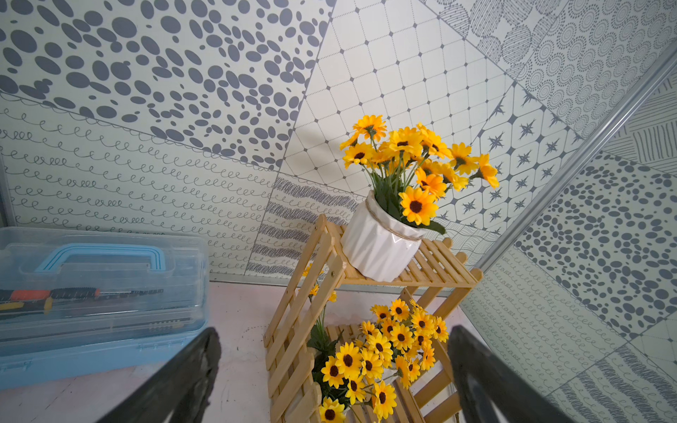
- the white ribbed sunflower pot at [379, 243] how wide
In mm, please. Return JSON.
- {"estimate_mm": 86}
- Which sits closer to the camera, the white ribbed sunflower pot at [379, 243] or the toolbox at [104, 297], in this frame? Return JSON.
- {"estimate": "white ribbed sunflower pot"}
